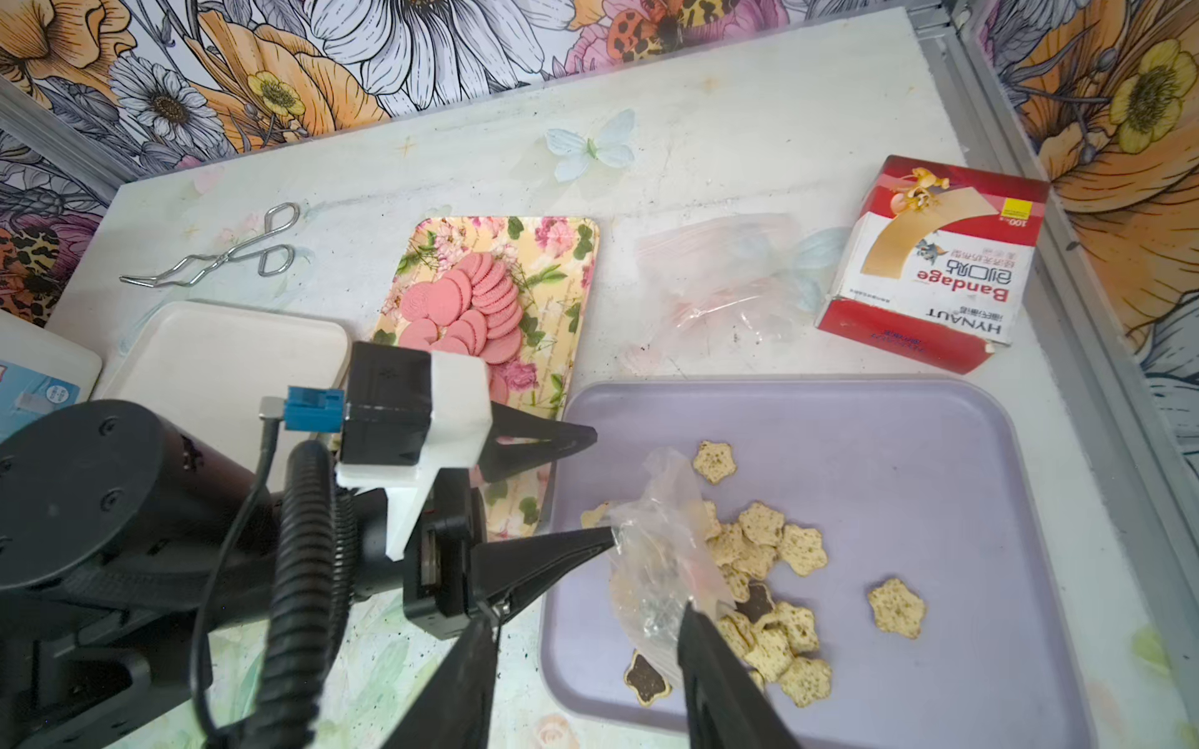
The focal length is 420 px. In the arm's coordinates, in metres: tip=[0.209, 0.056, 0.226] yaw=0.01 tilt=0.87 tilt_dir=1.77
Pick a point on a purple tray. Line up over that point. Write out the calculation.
Purple tray: pixel (884, 461)
Spot straight below the gripper: (657, 592)
Error right in the image ≈ 0.162 m
Error up in the image ≈ 0.080 m
Image right, in the arm's axes = (cos(yaw), sin(yaw)) = (cos(0.01), sin(0.01)) = (1.000, 0.010)
Image up, in the arm's axes = (-sin(yaw), cos(yaw)) = (-0.010, 1.000)
Move = error right * image right + error up * image up = 0.162 * (1.000, 0.010) + 0.080 * (-0.010, 1.000) = (0.161, 0.082) m
New position = tip + move = (0.209, 0.056) + (0.161, 0.082) = (0.370, 0.138) m
Length of the move = sqrt(0.161^2 + 0.082^2) = 0.181 m
Already lined up (within 0.02 m)? 0.181 >= 0.02, so no
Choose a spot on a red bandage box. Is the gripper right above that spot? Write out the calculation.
Red bandage box: pixel (926, 292)
Spot straight below the gripper: (657, 592)
Error right in the image ≈ 0.197 m
Error up in the image ≈ 0.180 m
Image right, in the arm's axes = (cos(yaw), sin(yaw)) = (cos(0.01), sin(0.01)) = (1.000, 0.010)
Image up, in the arm's axes = (-sin(yaw), cos(yaw)) = (-0.010, 1.000)
Move = error right * image right + error up * image up = 0.197 * (1.000, 0.010) + 0.180 * (-0.010, 1.000) = (0.195, 0.182) m
New position = tip + move = (0.209, 0.056) + (0.195, 0.182) = (0.404, 0.238) m
Length of the move = sqrt(0.195^2 + 0.182^2) = 0.267 m
Lined up (within 0.02 m)? 0.267 >= 0.02, so no
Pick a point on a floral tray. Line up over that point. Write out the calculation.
Floral tray: pixel (547, 248)
Spot straight below the gripper: (657, 592)
Error right in the image ≈ -0.093 m
Error up in the image ≈ 0.293 m
Image right, in the arm's axes = (cos(yaw), sin(yaw)) = (cos(0.01), sin(0.01)) = (1.000, 0.010)
Image up, in the arm's axes = (-sin(yaw), cos(yaw)) = (-0.010, 1.000)
Move = error right * image right + error up * image up = -0.093 * (1.000, 0.010) + 0.293 * (-0.010, 1.000) = (-0.096, 0.292) m
New position = tip + move = (0.209, 0.056) + (-0.096, 0.292) = (0.113, 0.348) m
Length of the move = sqrt((-0.096)^2 + 0.292^2) = 0.307 m
Already lined up (within 0.02 m)? 0.307 >= 0.02, so no
